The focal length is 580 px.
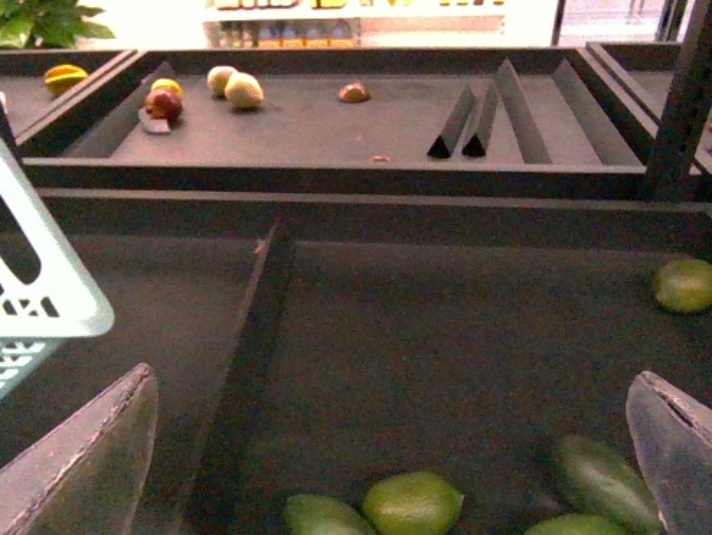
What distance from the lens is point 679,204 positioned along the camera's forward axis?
0.864m

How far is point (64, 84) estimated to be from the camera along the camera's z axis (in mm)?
1569

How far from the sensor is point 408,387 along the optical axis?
2.160 feet

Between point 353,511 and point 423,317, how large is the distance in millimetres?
316

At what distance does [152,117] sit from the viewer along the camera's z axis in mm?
1418

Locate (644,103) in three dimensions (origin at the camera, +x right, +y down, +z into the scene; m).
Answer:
(0.597, -0.341, 1.188)

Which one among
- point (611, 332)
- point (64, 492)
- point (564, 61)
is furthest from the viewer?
point (564, 61)

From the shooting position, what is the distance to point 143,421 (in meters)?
0.092

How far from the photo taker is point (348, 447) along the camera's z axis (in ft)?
1.924

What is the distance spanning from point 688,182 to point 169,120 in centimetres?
114.7

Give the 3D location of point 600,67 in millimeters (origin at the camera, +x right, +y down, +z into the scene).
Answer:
(617, -507, 1448)

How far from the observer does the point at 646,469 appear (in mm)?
96

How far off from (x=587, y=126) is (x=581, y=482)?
100.5cm

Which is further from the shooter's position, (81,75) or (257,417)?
(81,75)

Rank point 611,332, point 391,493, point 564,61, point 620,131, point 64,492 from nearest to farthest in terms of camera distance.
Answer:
point 64,492, point 391,493, point 611,332, point 620,131, point 564,61

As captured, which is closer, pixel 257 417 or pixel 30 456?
pixel 30 456

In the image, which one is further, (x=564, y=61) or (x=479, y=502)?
(x=564, y=61)

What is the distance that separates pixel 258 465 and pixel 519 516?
0.818 ft

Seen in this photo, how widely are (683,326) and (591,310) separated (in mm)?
110

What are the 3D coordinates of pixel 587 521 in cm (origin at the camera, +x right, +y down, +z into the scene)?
(18.2, 20.0, 45.5)

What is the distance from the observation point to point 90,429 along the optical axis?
0.079 metres

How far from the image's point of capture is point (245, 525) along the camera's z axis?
51.6cm

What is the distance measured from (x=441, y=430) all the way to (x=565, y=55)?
1390 millimetres
